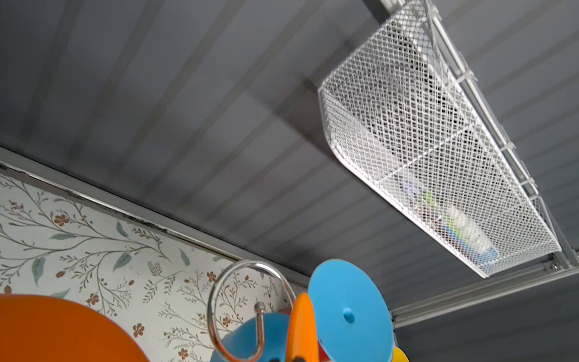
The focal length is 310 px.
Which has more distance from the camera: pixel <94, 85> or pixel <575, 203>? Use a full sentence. Of pixel <575, 203> and pixel <94, 85>, the one with the larger depth is pixel <575, 203>.
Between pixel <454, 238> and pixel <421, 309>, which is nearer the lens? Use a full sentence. Weighing pixel <421, 309> against pixel <454, 238> for camera distance, the nearer is pixel <454, 238>.
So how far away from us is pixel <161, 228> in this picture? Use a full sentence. Relative to the camera, pixel <161, 228> sits at a depth of 52.4 cm.
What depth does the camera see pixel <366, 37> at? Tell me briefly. From the lens, pixel <366, 37> is about 34.4 cm away.
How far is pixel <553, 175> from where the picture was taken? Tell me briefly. The picture puts pixel <553, 175> at a depth of 51.8 cm.
